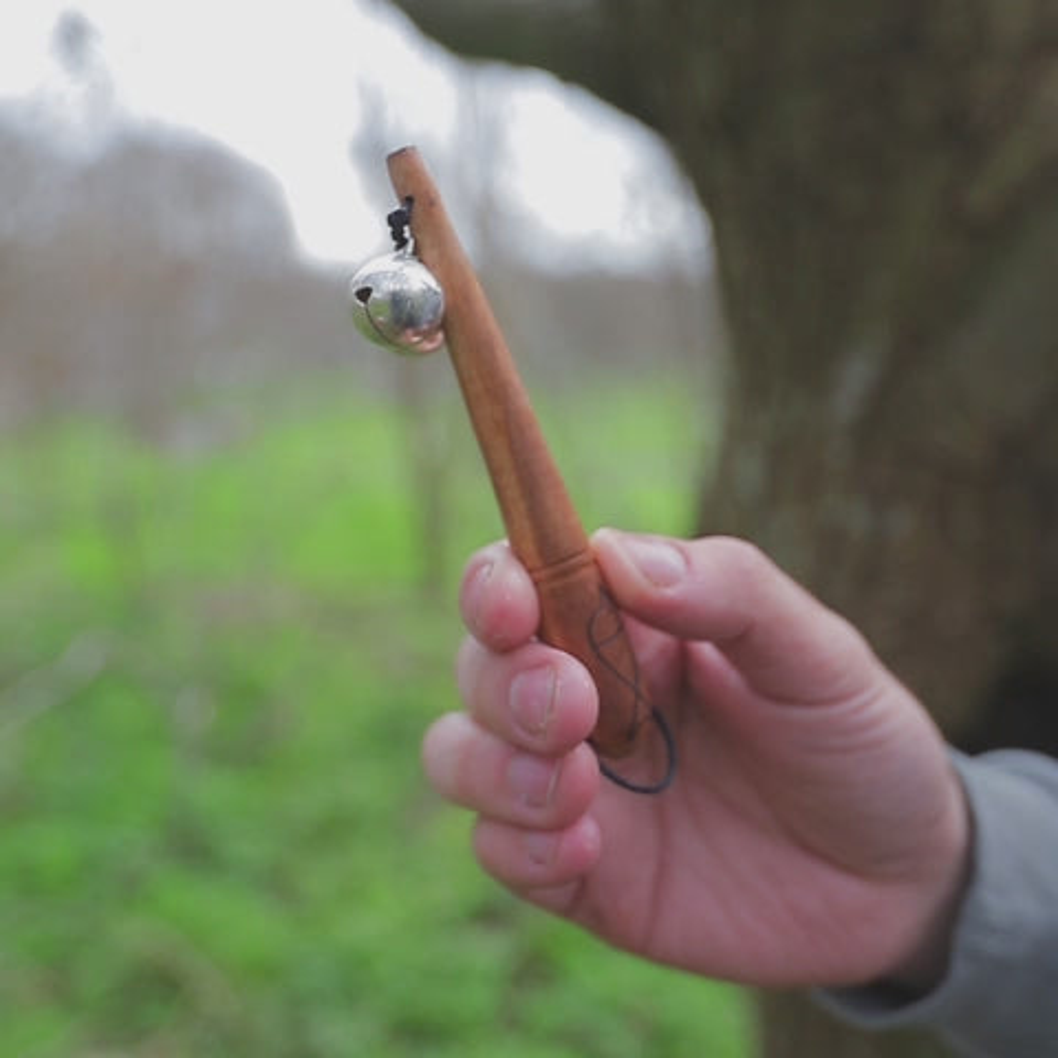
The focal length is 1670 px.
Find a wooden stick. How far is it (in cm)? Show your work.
Position in the image: (527, 470)
Opposite edges: (404, 148), (629, 752)
Span in the image = sqrt((629 - 404)^2 + (752 - 148)^2) = 645 px
Real span ≈ 14.1 cm
Distance from the camera = focal length * real span / span in the image = 1670 * 14.1 / 645 = 36.5 cm
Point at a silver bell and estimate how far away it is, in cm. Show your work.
Position in the image: (397, 303)
Opposite edges: (369, 261), (433, 351)
Span in the image = sqrt((433 - 369)^2 + (351 - 261)^2) = 110 px
Real span ≈ 2.3 cm
Distance from the camera = focal length * real span / span in the image = 1670 * 2.3 / 110 = 34.9 cm
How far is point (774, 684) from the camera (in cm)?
43.0
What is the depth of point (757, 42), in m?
0.509
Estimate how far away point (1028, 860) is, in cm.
44.5
